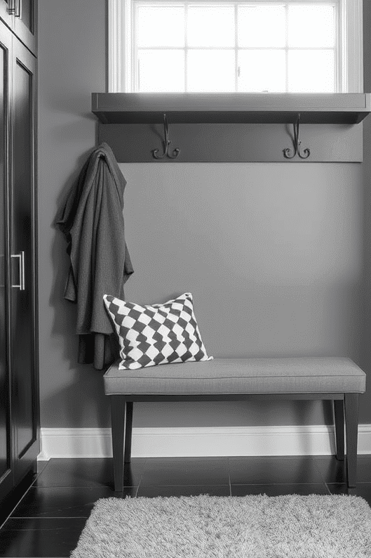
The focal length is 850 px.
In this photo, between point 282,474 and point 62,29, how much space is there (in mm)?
2389

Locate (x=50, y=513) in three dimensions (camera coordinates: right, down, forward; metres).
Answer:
(-0.54, 0.93, 3.39)

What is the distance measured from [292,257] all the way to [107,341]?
3.29 feet

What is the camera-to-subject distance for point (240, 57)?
4285 mm

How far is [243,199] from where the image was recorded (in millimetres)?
4202

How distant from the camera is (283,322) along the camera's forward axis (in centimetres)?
421

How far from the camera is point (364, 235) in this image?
4195 millimetres

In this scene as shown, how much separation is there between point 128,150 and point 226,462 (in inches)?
62.9

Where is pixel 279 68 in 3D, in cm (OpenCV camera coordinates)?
(47, -106, 427)

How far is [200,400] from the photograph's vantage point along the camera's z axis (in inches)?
151

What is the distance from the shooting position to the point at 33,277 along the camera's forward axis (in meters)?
4.06

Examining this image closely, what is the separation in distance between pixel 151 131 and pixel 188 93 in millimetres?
304

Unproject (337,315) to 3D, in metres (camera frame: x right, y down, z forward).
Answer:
(0.76, 0.18, 4.20)

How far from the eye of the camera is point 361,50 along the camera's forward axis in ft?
13.7

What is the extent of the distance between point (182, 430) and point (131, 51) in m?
1.91

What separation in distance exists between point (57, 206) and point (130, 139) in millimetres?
491

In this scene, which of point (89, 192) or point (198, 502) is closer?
point (198, 502)

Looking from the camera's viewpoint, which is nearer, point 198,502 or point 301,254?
point 198,502

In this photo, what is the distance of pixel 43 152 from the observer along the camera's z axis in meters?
4.22

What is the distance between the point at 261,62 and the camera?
4.28m

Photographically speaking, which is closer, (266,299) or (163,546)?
(163,546)
